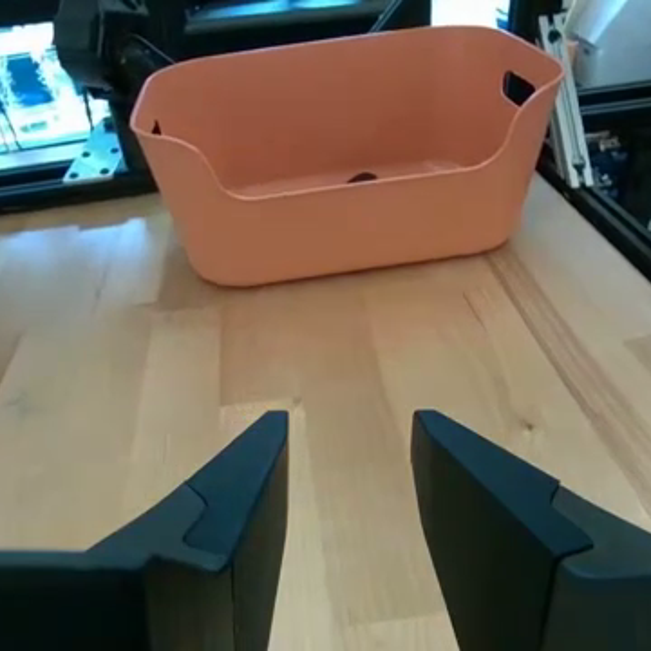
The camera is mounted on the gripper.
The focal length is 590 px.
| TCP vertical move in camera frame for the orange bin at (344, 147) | up |
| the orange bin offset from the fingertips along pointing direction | 447 millimeters |
